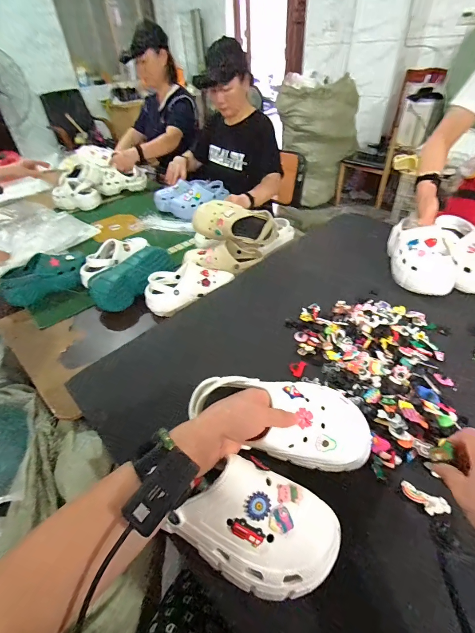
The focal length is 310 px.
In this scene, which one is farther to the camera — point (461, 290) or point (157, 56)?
point (157, 56)

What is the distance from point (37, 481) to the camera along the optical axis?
1.779 feet

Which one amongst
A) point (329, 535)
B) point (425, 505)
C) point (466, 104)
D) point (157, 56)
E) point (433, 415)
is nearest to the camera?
point (329, 535)

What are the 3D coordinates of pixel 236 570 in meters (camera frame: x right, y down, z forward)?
(-0.001, 0.263, 0.322)

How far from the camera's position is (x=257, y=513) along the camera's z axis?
324mm

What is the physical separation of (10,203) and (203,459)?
142.5 centimetres

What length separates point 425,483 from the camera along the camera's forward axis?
16.38 inches

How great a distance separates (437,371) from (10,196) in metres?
1.542

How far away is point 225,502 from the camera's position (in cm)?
32.7

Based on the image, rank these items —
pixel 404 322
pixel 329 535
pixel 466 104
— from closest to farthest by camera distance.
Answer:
pixel 329 535 → pixel 404 322 → pixel 466 104

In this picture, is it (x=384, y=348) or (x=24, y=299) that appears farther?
(x=24, y=299)

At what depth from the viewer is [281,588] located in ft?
1.012

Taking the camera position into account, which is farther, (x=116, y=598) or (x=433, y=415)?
(x=116, y=598)

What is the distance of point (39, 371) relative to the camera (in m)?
0.735

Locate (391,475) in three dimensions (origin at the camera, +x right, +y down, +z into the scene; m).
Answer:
(0.212, 0.218, 0.427)

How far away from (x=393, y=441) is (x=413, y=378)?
0.132 m

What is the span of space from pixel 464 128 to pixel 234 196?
0.652 metres

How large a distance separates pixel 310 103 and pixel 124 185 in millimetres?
1566

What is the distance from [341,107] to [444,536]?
2.609 metres

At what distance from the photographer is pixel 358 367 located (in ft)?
1.808

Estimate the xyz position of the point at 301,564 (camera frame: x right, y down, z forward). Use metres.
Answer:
(0.063, 0.247, 0.310)

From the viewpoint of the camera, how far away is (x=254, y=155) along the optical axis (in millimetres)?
1460

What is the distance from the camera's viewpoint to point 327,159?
246.7cm
